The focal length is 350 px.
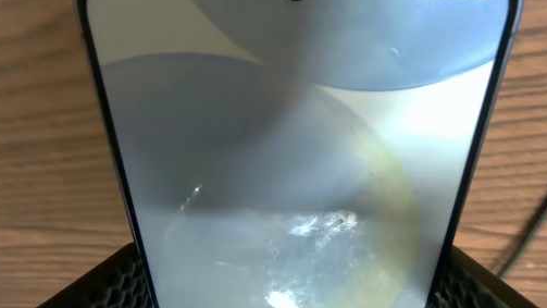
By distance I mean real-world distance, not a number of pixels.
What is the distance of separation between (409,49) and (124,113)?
5.3 cm

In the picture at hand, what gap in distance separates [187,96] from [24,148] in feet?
0.440

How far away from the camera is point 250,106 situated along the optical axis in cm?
6.5

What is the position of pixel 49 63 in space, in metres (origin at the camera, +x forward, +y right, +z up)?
(0.142, -0.090, 0.036)

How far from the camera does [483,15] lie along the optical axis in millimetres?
56

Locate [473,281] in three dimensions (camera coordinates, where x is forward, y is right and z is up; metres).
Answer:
(0.070, 0.040, -0.025)

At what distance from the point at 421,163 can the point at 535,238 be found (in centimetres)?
18.0

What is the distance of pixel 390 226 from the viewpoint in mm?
77

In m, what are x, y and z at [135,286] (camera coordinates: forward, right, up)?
(0.088, -0.034, -0.032)

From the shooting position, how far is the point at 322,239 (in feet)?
0.260

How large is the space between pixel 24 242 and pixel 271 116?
18.0 centimetres

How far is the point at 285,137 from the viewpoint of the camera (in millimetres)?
68

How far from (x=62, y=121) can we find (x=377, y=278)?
0.142 m

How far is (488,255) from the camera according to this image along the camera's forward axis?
20.1 centimetres

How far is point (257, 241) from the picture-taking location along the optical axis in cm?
8.1

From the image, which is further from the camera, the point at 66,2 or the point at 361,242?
the point at 66,2

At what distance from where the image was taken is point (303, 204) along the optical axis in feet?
0.246

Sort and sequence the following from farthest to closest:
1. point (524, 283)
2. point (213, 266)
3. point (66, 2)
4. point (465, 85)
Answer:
point (524, 283) → point (66, 2) → point (213, 266) → point (465, 85)

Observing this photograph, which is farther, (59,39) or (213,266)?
(59,39)

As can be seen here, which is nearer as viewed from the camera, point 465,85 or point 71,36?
point 465,85

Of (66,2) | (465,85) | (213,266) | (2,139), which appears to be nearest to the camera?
(465,85)

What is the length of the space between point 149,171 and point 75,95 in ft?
0.326

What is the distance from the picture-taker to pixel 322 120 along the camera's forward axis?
66 millimetres
